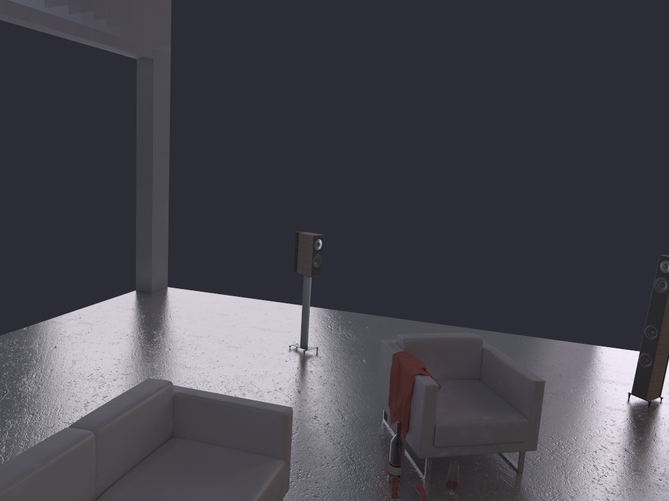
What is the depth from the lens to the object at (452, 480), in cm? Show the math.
Edges: (454, 461), (451, 499)
Physical span across the line of sight ≈ 25.9 cm
Span in the image = √((454 − 451)² + (499 − 461)²) = 38 px
Focal length ≈ 580 px
Distance = focal length × physical span ÷ span in the image = 580 × 25.9 ÷ 38 = 395.3 cm
